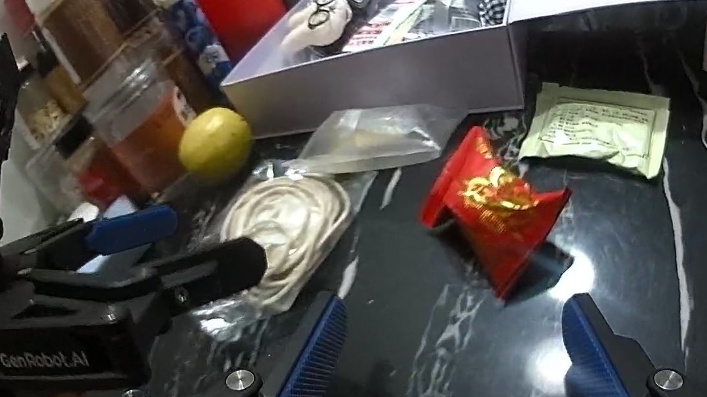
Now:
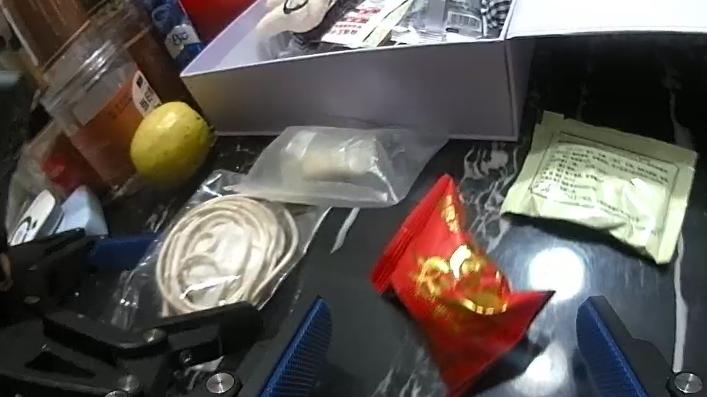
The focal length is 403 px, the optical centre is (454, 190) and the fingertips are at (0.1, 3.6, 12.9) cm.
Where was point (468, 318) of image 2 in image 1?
[509, 216]
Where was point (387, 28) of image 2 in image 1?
[400, 36]
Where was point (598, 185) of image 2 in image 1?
[593, 128]
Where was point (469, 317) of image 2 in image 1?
[509, 215]
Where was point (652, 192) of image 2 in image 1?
[637, 129]
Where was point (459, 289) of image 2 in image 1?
[499, 195]
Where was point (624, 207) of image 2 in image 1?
[615, 141]
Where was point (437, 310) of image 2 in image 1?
[484, 214]
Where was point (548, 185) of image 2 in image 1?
[554, 133]
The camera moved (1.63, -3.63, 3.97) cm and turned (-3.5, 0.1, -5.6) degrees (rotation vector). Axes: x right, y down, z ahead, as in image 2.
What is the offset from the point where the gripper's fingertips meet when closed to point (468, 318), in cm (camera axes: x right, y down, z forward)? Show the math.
Match in image 1: (509, 216)
Lens distortion: small
Without the rotation = (509, 216) rotated by (3.5, -0.1, 5.6) degrees = (507, 197)
Shift in y = 197 - 318 = -121 px
Pixels from centre = 197 - 190 = 7 px
Depth = (focal length × move down - pixels from centre × move ahead) / shift = (403 × (-3.63) - 7 × 3.97) / (-121) = (-1462.89 - 27.79) / (-121) = -1490.68 / (-121) = 12.3 cm
Right of the camera ≈ 0.5 cm
Down from the camera ≈ 4.1 cm
From the fingertips = (right, down, depth) - fingertips = (0.5, 4.1, 12.3) - (0.1, 3.6, 12.9) = (0.4, 0.5, -0.6) cm
Would closing now pinch that exact spot? yes
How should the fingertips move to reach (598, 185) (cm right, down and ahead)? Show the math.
Match in image 1: (593, 128)
Lens distortion: small
Without the rotation = (593, 128) rotated by (3.5, -0.1, 5.6) degrees = (600, 117)
Shift in y = 117 - 185 = -68 px
Pixels from centre = 117 - 190 = -73 px
Depth = (focal length × move down - pixels from centre × move ahead) / shift = (403 × (-3.63) - (-73) × 3.97) / (-68) = (-1462.89 - (-289.81)) / (-68) = -1173.08 / (-68) = 17.3 cm
Right of the camera ≈ 6.5 cm
Down from the camera ≈ -0.2 cm
From the fingertips = (right, down, depth) - fingertips = (6.5, -0.2, 17.3) - (0.1, 3.6, 12.9) = (6.4, -3.8, 4.4) cm
Would closing now pinch that exact spot? no
